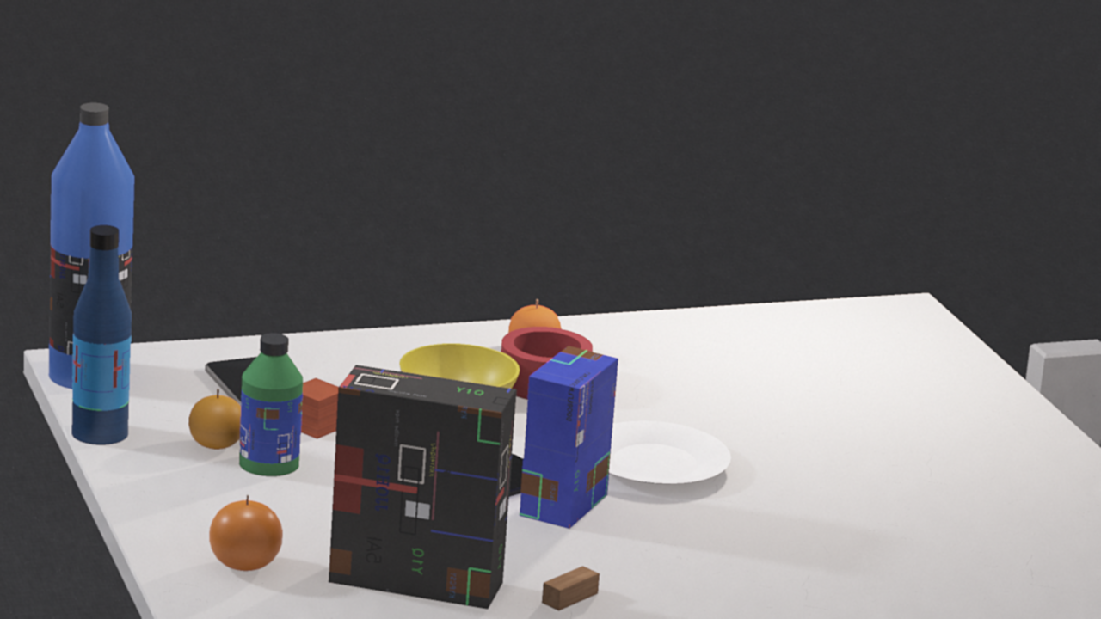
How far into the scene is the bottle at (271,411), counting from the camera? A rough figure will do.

about 3.6 m

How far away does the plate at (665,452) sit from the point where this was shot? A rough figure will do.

about 3.8 m

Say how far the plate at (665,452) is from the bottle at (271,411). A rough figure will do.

about 0.4 m

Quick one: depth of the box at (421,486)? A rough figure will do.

about 3.4 m

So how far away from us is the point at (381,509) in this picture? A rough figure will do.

about 3.4 m

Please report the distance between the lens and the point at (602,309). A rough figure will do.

about 6.4 m

